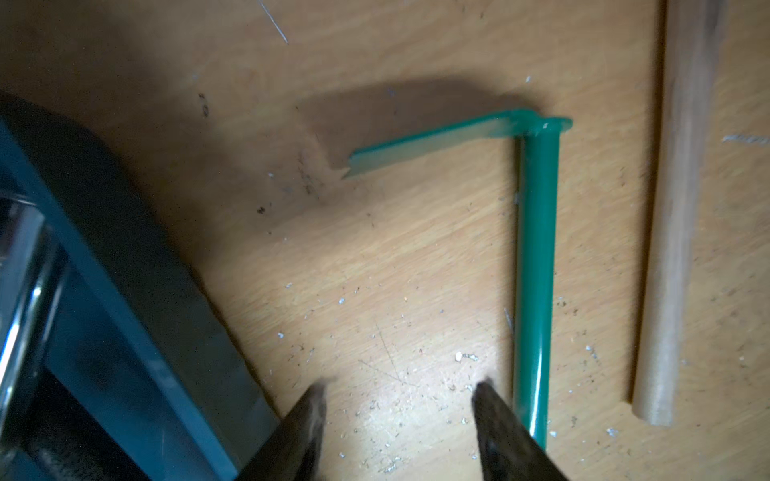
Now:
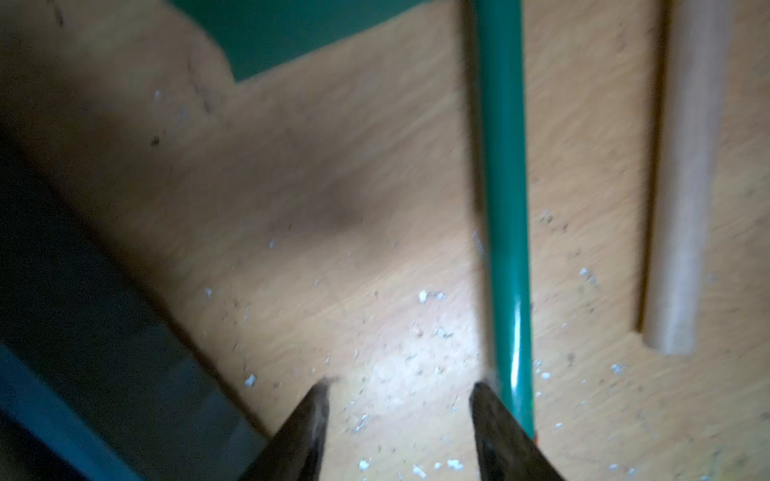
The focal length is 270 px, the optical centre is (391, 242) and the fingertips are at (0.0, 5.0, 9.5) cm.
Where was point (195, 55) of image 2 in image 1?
[305, 150]
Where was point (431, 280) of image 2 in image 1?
[467, 343]
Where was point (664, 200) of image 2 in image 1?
[652, 300]
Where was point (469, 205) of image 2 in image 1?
[503, 286]
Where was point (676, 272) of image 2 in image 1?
[660, 358]
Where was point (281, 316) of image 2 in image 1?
[339, 362]
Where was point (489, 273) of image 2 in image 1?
[515, 341]
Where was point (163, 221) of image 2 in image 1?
[254, 273]
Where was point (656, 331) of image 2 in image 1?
[643, 404]
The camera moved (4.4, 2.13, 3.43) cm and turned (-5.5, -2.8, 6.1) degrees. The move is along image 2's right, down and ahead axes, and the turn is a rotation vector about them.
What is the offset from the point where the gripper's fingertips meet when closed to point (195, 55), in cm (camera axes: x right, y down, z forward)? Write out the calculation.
In image 1: (305, 150)
Lens distortion: small
Corrected for the turn = (305, 150) rotated by (5.5, 2.8, -6.1) degrees = (306, 131)
Disparity in x = 306 − 195 = 111 px
Pixels from centre = 306 − 391 = -85 px
Depth = (focal length × move right − pixels from centre × move ahead) ÷ disparity = (270 × 4.4 − (-85) × 3.43) ÷ 111 = (1188 − (-291.55)) ÷ 111 = 1479.55 ÷ 111 = 13.3 cm
Right of the camera ≈ -9.7 cm
Down from the camera ≈ -8.7 cm
From the fingertips = (right, down, depth) − fingertips = (-9.7, -8.7, 13.3) − (0.0, 5.0, 9.5) = (-9.7, -13.7, 3.8) cm
Between the fingers? no
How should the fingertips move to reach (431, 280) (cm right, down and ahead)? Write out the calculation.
In image 1: (467, 343)
Lens distortion: small
Corrected for the turn = (467, 343) rotated by (5.5, 2.8, -6.1) degrees = (488, 307)
Disparity in x = 488 − 431 = 57 px
Pixels from centre = 488 − 391 = 97 px
Depth = (focal length × move right − pixels from centre × move ahead) ÷ disparity = (270 × 4.4 − 97 × 3.43) ÷ 57 = (1188 − 332.71) ÷ 57 = 855.29 ÷ 57 = 15.0 cm
Right of the camera = (x − centre x) × depth ÷ focal length = (431 − 391) × 15.0 ÷ 270 = 2.2 cm
Down from the camera = (y − centre y) × depth ÷ focal length = (280 − 242) × 15.0 ÷ 270 = 2.1 cm
From the fingertips = (right, down, depth) − fingertips = (2.2, 2.1, 15.0) − (0.0, 5.0, 9.5) = (2.2, -2.9, 5.5) cm
Between the fingers? no
